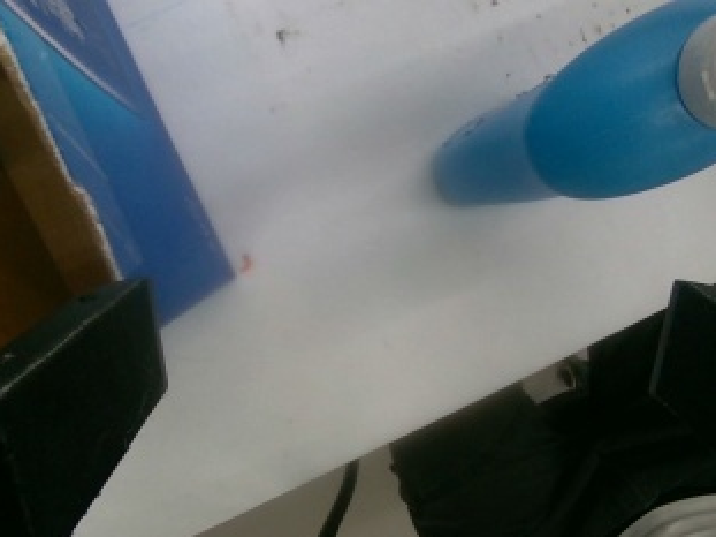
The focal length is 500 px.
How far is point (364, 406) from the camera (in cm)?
32.2
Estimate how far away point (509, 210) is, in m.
0.317
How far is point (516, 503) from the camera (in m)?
0.453
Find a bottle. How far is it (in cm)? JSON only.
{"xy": [714, 65], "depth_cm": 12.9}
